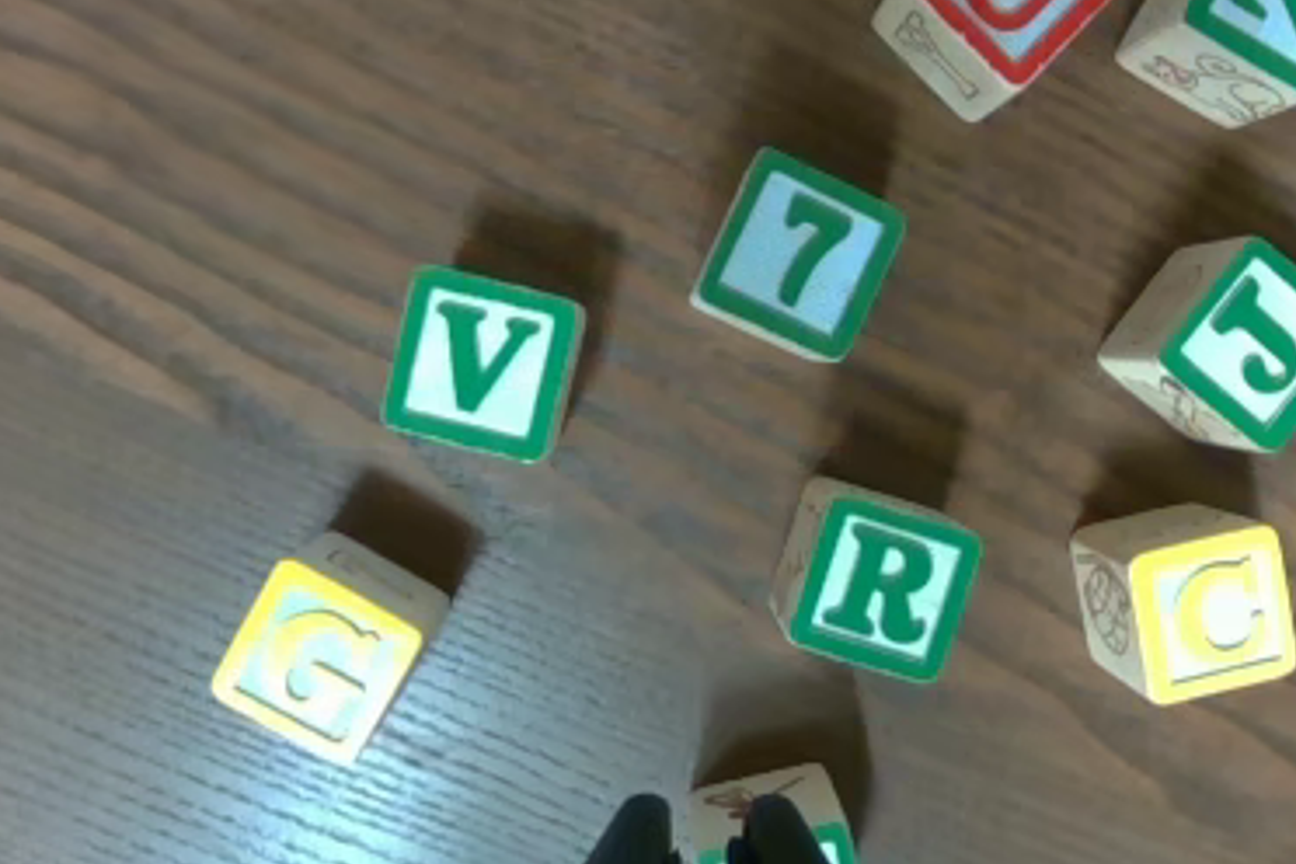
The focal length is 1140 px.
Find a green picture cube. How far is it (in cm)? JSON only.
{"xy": [813, 235], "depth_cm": 20.2}
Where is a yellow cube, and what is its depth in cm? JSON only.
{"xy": [343, 621], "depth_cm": 20.5}
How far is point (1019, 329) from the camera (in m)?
0.236
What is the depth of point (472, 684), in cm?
23.8
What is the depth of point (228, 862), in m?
0.240
